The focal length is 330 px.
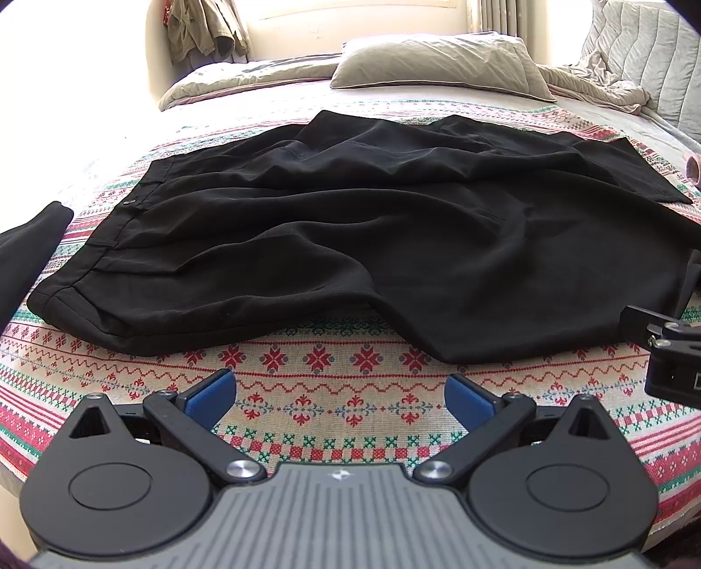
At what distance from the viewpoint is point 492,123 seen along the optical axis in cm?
48.2

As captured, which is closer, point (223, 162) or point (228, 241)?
point (228, 241)

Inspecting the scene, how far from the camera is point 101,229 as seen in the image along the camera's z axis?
309mm

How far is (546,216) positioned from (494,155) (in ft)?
0.312

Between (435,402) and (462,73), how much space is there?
89.3 centimetres

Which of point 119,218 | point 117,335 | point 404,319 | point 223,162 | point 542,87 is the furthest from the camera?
point 542,87

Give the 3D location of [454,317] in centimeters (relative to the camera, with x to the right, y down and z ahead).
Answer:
(6.9, 1.1, 19.2)

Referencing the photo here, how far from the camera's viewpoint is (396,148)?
366 millimetres

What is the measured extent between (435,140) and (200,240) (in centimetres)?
30.6

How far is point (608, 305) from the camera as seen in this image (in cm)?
18.0

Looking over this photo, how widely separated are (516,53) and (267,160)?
0.895 metres

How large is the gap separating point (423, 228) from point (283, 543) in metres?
0.242

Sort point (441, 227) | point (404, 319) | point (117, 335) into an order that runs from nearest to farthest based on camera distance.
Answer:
point (404, 319) < point (117, 335) < point (441, 227)

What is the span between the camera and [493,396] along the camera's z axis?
10.1cm

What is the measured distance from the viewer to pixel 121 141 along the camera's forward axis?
2.321 feet

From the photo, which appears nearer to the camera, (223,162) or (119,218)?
(119,218)

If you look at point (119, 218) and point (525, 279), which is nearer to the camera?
point (525, 279)

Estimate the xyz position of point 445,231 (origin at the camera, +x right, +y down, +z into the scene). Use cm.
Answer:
(8.3, -5.4, 24.6)

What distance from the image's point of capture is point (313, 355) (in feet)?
0.621

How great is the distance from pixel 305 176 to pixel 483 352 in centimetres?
23.1

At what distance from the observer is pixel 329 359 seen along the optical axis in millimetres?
186

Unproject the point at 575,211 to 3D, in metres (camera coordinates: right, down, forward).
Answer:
(0.239, -0.090, 0.259)

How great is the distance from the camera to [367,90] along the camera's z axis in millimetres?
717
